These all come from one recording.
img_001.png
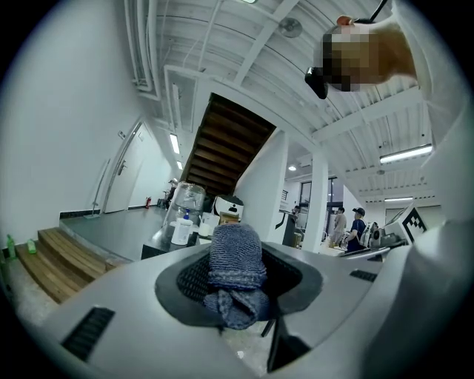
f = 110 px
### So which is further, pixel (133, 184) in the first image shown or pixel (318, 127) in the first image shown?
Pixel (133, 184) in the first image shown.

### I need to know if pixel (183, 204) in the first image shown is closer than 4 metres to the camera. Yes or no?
Yes.

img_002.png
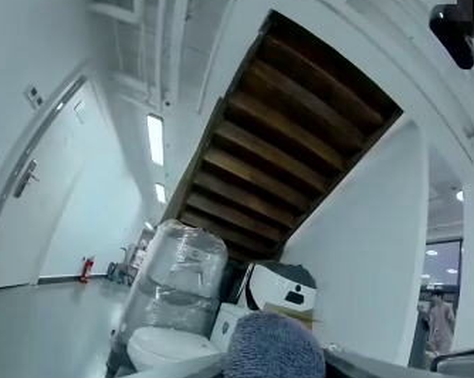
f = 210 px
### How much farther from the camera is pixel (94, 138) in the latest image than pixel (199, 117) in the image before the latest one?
0.52 metres.

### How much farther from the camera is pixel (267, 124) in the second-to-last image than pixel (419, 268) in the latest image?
1.02 metres.

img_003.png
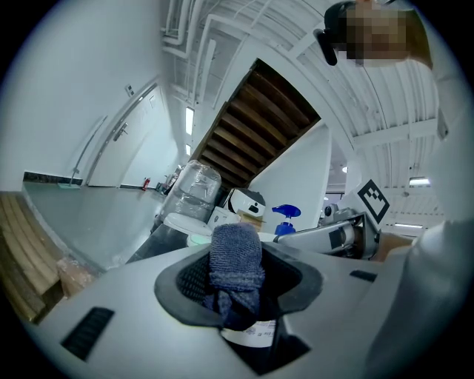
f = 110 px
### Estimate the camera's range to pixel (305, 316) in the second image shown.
Roughly 1.17 metres.

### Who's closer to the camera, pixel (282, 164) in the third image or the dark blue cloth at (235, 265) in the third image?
The dark blue cloth at (235, 265) in the third image.

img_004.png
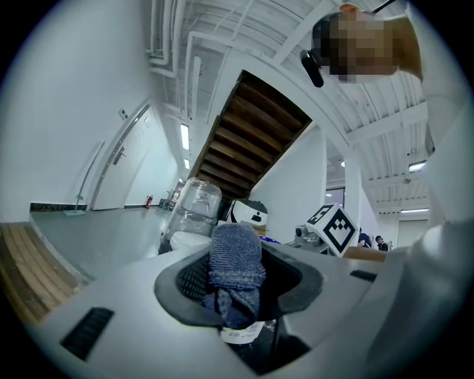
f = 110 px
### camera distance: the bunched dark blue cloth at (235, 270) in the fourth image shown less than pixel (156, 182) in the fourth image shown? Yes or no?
Yes.

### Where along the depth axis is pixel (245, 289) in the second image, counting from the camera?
Roughly 1.51 metres.

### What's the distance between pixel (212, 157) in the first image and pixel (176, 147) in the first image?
Roughly 1.83 metres.

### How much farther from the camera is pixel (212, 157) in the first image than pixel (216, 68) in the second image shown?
0.54 metres.

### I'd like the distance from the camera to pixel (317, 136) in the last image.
Roughly 1.41 metres.

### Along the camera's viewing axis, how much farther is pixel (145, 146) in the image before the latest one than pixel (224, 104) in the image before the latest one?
Roughly 0.42 metres.

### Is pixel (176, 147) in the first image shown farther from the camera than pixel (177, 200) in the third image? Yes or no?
Yes.

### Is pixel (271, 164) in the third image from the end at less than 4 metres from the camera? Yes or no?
Yes.

